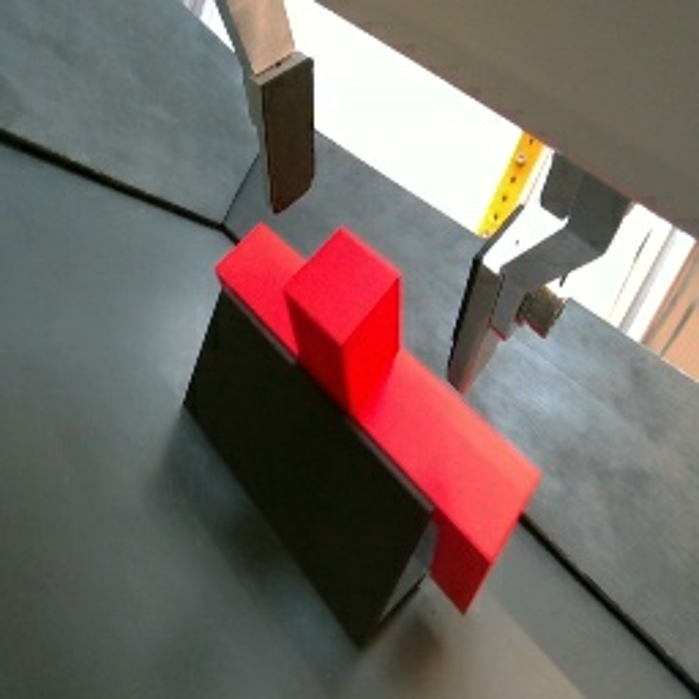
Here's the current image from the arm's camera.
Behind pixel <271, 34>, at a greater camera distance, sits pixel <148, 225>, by 26.0 cm.
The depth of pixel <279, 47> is 13.7 cm.
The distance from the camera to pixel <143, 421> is 18.3 cm.
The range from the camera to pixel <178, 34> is 50.0 cm.
